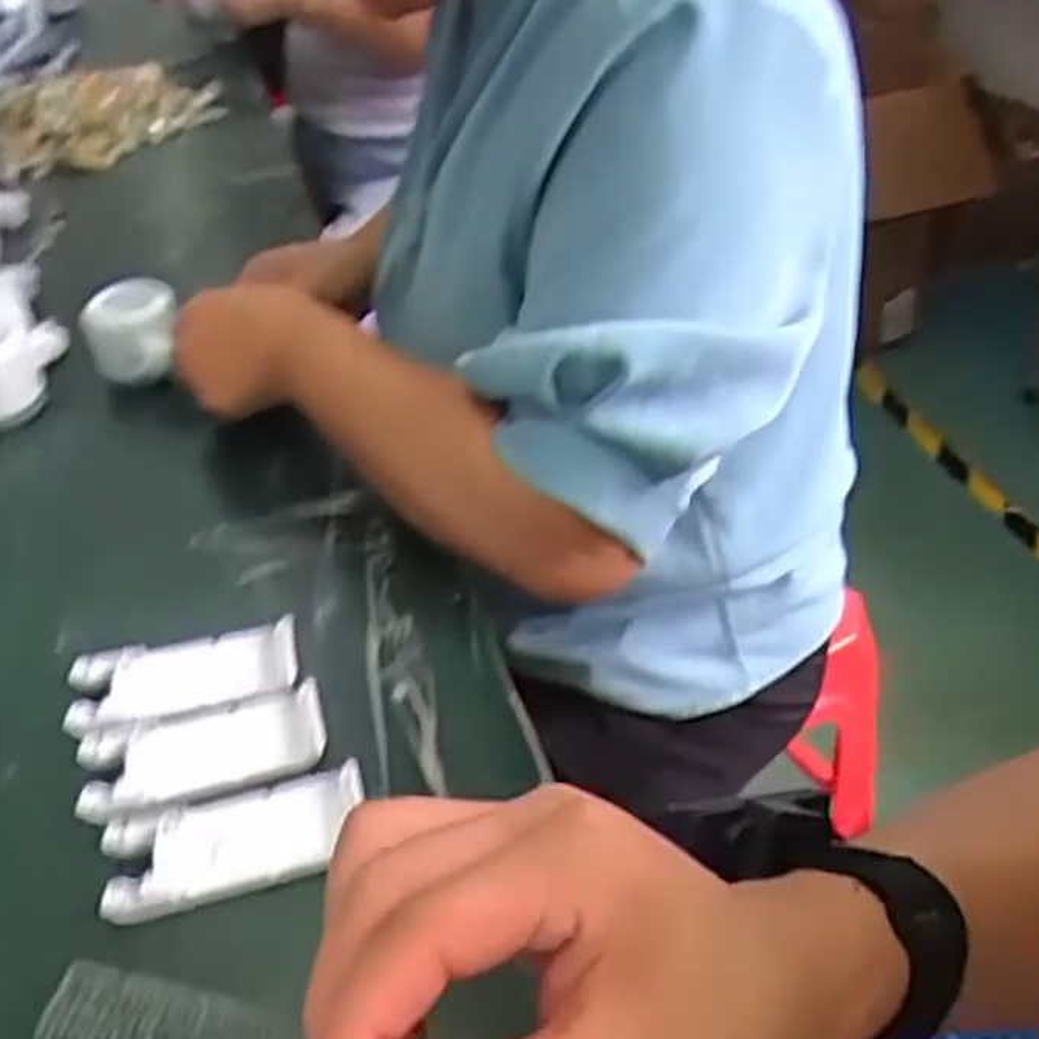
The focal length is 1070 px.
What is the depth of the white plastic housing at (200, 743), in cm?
46.2
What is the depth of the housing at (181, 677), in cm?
50.4
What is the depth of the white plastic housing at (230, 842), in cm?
42.7
